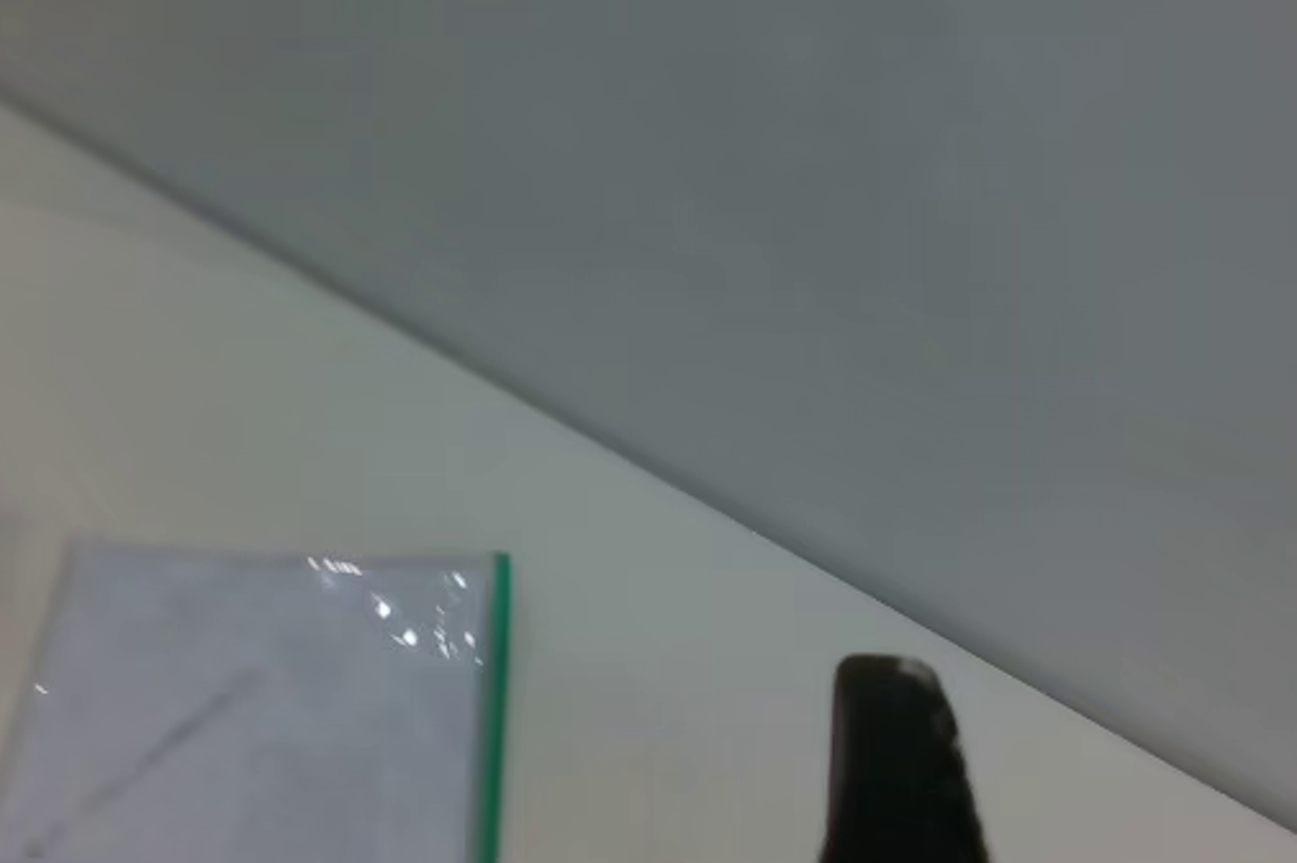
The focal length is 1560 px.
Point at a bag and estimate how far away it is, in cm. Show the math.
Position in the image: (247, 761)
Opposite edges: (8, 738), (496, 757)
Span in the image = sqrt((496 - 8)**2 + (757 - 738)**2) = 488 px
Real span ~ 23.1 cm
Distance from the camera = focal length * real span / span in the image = 1560 * 23.1 / 488 = 73.8 cm
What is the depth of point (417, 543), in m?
0.866
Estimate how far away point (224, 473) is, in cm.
87.7
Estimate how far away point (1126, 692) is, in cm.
80.9
